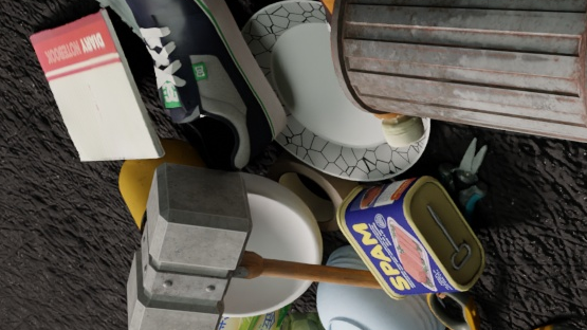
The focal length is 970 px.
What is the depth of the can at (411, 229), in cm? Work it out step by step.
Edge pixels: (374, 184), (449, 293)
Actual size: about 12.1 cm
Size in the image = sqrt((449 - 374)^2 + (293 - 184)^2) = 132 px
Distance = focal length * actual size / size in the image = 970 * 12.1 / 132 = 88.9 cm
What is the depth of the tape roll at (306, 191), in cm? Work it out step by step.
Edge pixels: (270, 166), (347, 197)
Actual size: about 8.3 cm
Size in the image = sqrt((347 - 270)^2 + (197 - 166)^2) = 83 px
Distance = focal length * actual size / size in the image = 970 * 8.3 / 83 = 97.0 cm
